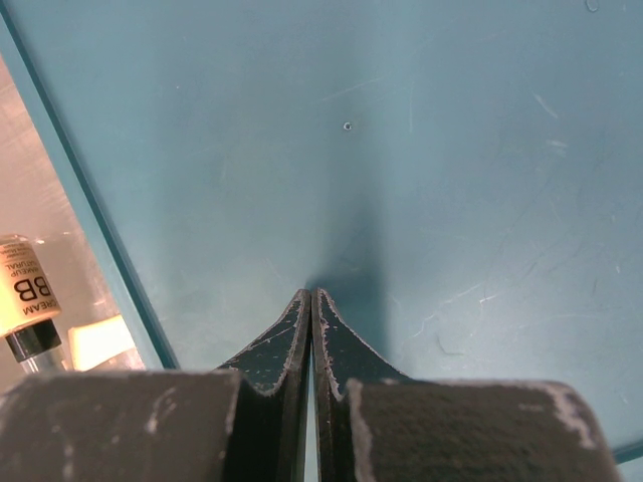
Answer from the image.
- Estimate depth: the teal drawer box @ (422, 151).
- 14.7 cm.
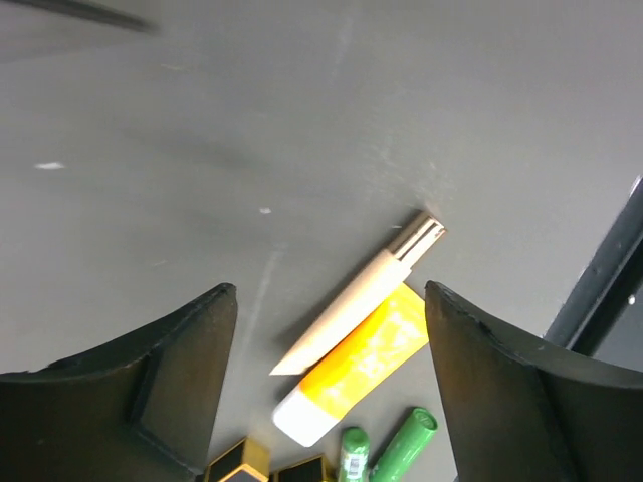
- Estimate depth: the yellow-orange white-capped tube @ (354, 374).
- 22.9 cm.
